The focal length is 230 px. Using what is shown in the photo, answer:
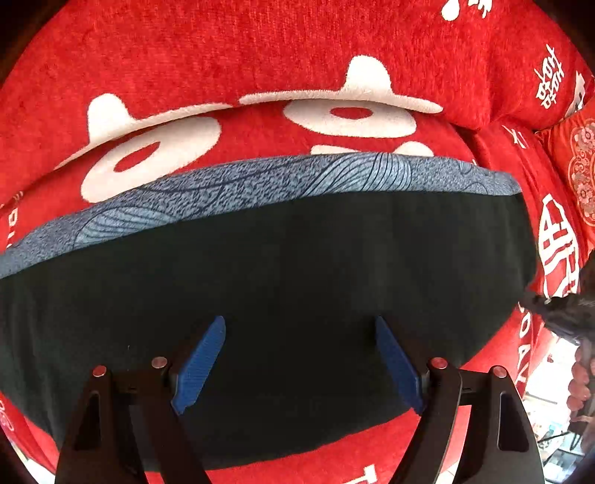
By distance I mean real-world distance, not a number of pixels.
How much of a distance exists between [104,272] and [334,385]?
0.554 ft

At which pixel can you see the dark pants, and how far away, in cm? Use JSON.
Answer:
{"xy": [283, 268], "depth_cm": 15.2}

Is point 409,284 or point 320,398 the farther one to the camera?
point 409,284

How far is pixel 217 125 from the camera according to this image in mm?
145

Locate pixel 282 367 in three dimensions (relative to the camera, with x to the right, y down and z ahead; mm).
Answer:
(-11, 72, 132)

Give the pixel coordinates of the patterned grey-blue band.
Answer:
(260, 182)

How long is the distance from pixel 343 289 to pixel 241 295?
0.067 meters

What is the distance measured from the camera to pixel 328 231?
159 millimetres

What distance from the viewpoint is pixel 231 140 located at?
5.68 inches

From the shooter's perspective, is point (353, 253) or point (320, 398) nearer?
point (320, 398)

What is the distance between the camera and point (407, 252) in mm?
164

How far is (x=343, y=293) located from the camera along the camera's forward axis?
0.489ft

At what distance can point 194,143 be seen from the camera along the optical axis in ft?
0.459

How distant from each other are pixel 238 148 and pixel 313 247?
8.7cm

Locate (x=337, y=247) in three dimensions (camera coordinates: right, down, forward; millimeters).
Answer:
(27, -4, 158)

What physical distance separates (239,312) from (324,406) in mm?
83

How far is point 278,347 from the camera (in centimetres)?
13.6

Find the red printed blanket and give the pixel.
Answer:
[260, 45]

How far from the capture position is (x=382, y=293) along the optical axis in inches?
5.97
